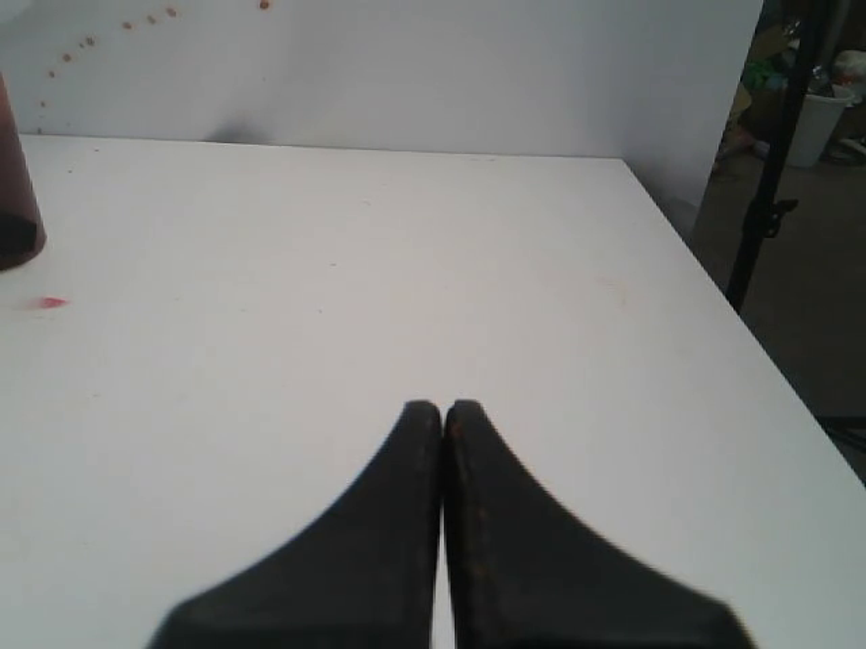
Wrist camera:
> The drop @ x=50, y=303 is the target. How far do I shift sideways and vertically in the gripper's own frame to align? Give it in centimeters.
24.5 centimeters left, 8.3 centimeters down
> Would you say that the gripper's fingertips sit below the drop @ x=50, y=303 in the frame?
yes
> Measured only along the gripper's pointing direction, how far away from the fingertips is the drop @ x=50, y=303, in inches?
12.2 inches
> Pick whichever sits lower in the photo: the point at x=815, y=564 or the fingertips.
the point at x=815, y=564
